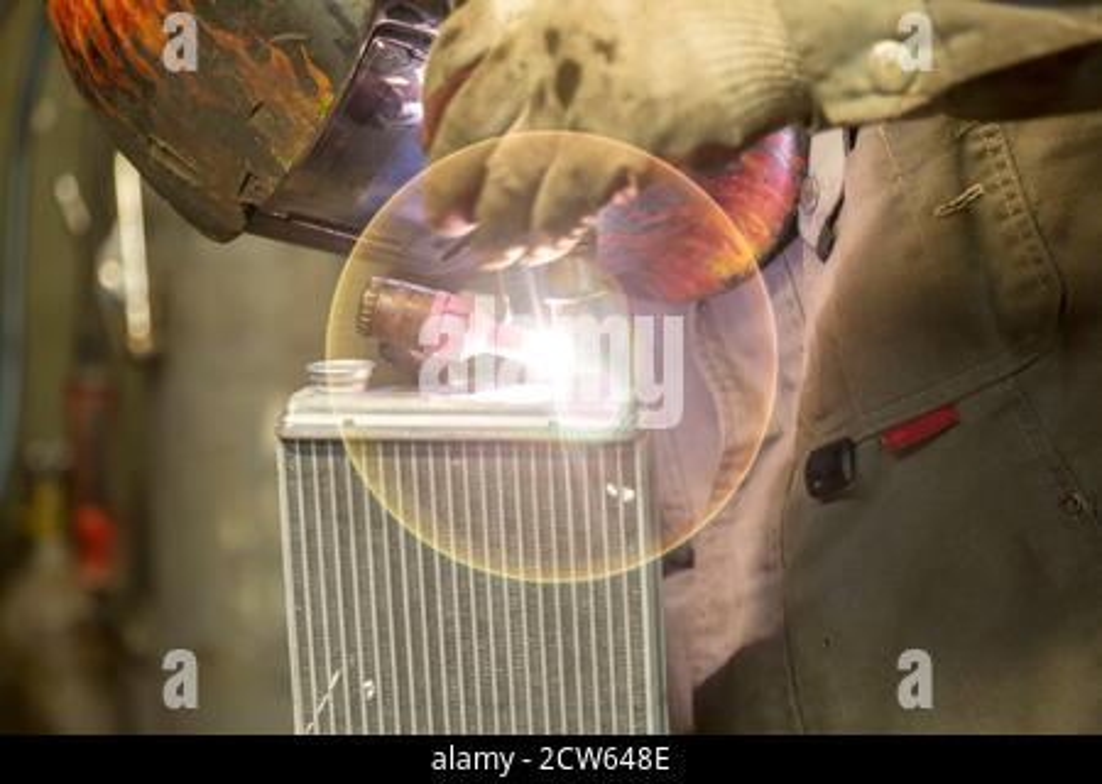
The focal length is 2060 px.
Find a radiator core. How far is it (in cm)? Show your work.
Location: (451, 608)
Edges: (285, 515), (662, 652)
Size in the image = sqrt((662 - 285)^2 + (652 - 515)^2) = 401 px
Real size: about 21.0 cm
Distance = focal length * real size / size in the image = 2060 * 21.0 / 401 = 107.9 cm
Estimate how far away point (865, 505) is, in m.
1.114
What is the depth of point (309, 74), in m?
1.023
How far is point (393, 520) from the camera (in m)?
1.073
